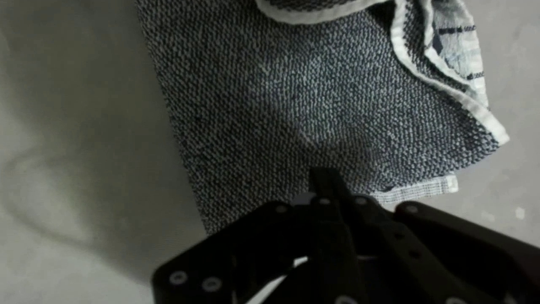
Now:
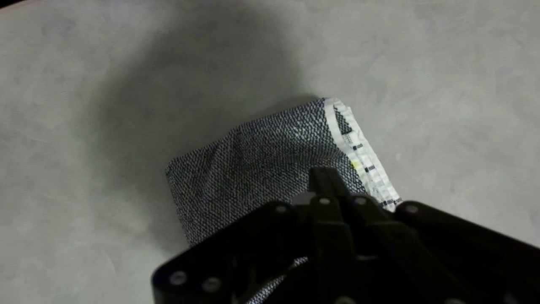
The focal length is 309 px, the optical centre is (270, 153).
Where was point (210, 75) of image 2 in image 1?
out of view
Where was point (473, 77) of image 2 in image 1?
out of view
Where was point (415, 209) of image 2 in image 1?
on the gripper
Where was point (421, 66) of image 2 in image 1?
out of view
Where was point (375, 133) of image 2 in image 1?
out of view
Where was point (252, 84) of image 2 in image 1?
out of view
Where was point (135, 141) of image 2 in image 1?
out of view
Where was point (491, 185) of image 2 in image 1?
out of view
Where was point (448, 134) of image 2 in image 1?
out of view
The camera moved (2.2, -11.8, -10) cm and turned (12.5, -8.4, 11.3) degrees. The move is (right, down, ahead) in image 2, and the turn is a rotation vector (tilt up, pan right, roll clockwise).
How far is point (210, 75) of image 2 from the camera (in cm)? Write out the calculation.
In image 1: out of view, so can't triangulate
Depth: about 37.3 cm
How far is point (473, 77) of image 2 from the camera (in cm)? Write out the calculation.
In image 1: out of view, so can't triangulate
Depth: about 36.0 cm
